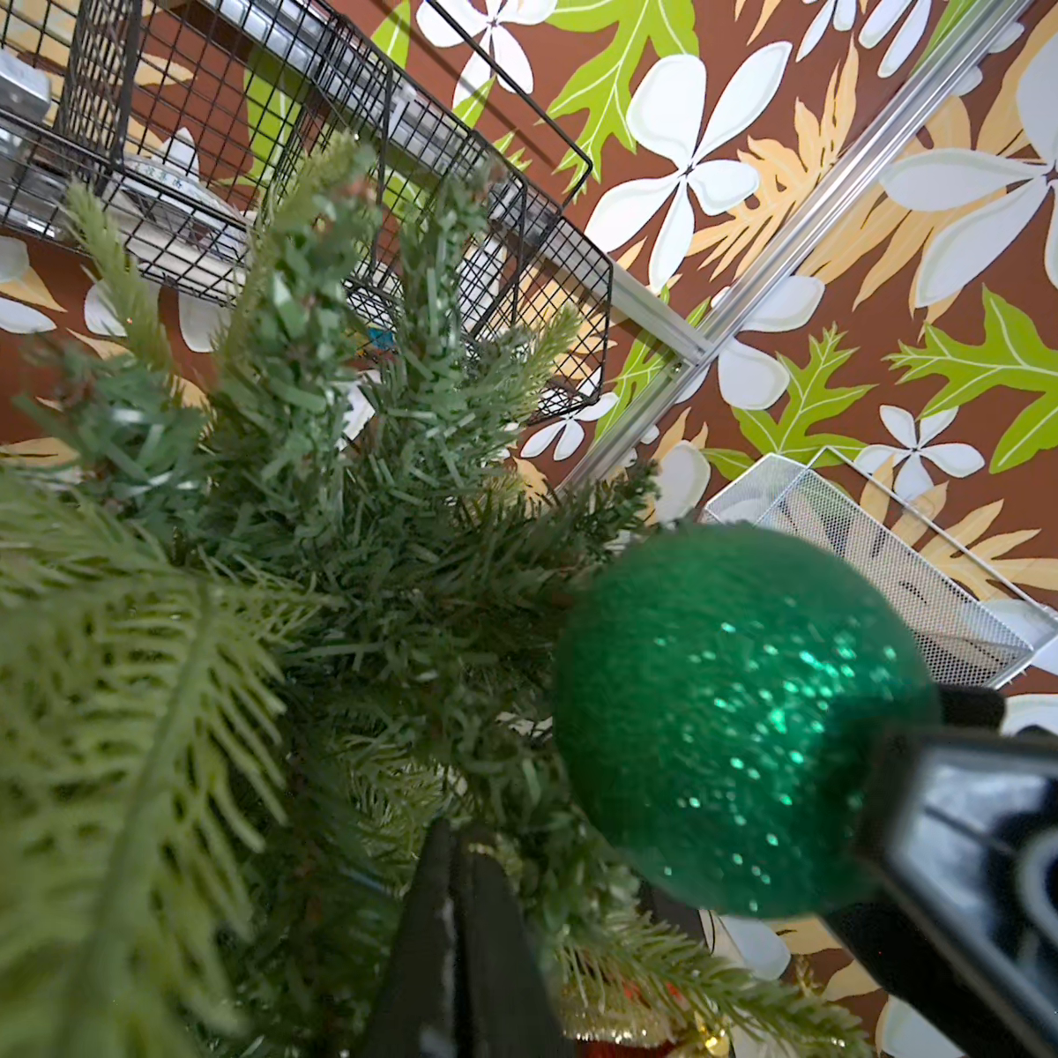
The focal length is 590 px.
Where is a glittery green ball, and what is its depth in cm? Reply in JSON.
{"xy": [739, 663], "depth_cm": 7.5}
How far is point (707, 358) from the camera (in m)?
0.775
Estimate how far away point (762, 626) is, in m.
0.075
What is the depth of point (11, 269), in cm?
37.2
